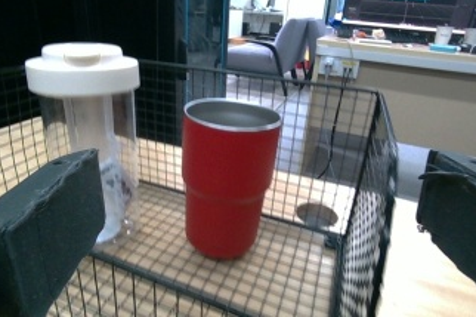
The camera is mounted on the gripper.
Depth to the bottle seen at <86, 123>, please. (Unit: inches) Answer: It's about 9.6 inches away.
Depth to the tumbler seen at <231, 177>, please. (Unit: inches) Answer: It's about 9.9 inches away.
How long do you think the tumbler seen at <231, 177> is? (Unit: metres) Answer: It's about 0.146 metres long.
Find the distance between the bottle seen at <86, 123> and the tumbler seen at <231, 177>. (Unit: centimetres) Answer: Somewhere around 11.8 centimetres.
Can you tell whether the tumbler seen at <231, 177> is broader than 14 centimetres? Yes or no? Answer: no
